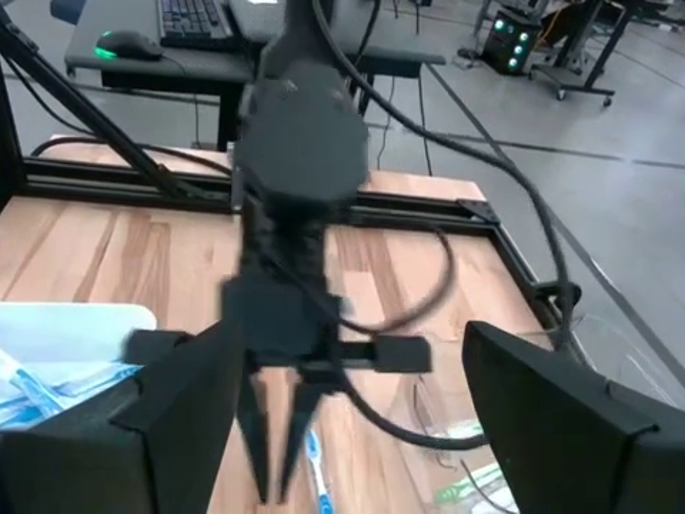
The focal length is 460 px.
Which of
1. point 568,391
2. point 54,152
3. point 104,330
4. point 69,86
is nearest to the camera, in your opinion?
point 568,391

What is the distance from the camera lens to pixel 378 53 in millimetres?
1028

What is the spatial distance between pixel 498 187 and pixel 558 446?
309.5 centimetres

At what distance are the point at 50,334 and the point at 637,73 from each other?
22.652 ft

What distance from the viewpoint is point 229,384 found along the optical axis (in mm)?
91

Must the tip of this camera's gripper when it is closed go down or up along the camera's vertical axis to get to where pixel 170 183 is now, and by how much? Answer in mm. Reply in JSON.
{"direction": "up", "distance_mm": 125}

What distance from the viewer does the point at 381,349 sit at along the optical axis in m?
0.266

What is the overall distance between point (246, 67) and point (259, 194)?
839mm

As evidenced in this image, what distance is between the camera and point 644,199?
10.839ft

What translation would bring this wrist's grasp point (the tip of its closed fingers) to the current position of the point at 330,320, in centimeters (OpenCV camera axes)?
(-1.0, 1.6, 14.2)

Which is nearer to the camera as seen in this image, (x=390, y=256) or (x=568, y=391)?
(x=568, y=391)

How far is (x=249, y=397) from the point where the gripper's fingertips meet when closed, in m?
0.180

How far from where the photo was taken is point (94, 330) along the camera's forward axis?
41.2 centimetres

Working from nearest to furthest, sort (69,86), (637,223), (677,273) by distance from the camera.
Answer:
(69,86) → (677,273) → (637,223)

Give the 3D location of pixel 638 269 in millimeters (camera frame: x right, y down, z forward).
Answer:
(1598, 66, 2590)

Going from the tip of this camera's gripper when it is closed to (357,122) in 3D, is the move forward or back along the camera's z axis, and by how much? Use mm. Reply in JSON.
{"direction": "forward", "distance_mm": 130}

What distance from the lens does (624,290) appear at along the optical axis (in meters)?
2.403

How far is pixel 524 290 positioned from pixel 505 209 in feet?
7.317

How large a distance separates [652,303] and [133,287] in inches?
101.02

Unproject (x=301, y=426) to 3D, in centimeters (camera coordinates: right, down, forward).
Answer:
(-2.4, 10.0, 27.1)

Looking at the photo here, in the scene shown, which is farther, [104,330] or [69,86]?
[69,86]

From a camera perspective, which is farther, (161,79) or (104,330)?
(161,79)

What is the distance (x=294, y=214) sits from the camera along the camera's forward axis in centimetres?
24.6

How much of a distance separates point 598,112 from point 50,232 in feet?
16.970

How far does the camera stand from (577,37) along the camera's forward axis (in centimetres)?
493.1

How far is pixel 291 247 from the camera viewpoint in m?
0.281

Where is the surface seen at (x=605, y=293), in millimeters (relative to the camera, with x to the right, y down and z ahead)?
(1292, 180, 2349)
